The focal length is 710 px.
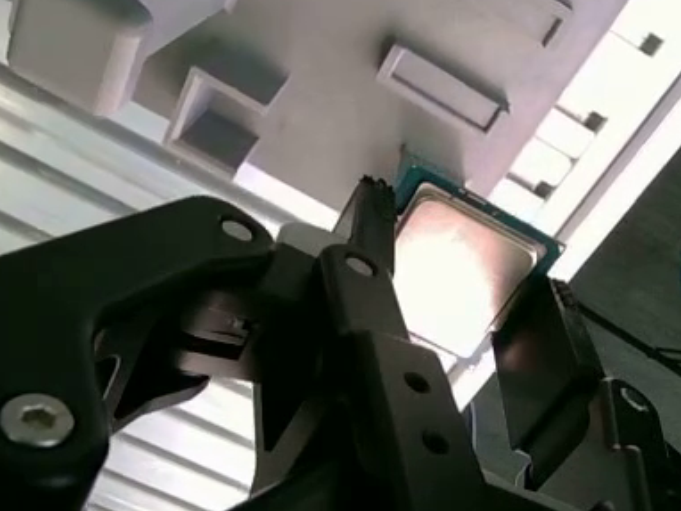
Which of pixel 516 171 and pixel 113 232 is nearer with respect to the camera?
pixel 113 232

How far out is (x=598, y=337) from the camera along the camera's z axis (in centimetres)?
137.3

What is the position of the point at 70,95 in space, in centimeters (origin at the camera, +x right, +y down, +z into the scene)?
(-6.9, -4.1, 19.3)

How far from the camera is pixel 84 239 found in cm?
9.4

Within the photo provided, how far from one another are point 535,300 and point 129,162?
26.8 cm

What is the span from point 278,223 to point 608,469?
0.287 meters

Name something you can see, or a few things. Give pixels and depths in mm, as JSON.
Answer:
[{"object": "cpu", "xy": [462, 266], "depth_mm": 151}]

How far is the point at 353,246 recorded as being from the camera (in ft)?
0.398

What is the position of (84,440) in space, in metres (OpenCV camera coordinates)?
(-0.024, 0.017, 0.067)

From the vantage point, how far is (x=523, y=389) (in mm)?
138

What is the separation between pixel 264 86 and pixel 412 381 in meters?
0.240

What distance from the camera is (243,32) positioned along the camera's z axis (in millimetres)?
319

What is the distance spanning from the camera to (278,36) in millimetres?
317

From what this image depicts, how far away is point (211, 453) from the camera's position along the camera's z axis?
46.1 cm

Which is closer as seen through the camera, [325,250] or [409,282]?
[325,250]

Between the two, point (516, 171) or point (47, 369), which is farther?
point (516, 171)

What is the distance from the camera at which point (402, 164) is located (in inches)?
12.87

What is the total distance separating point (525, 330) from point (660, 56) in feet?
0.692
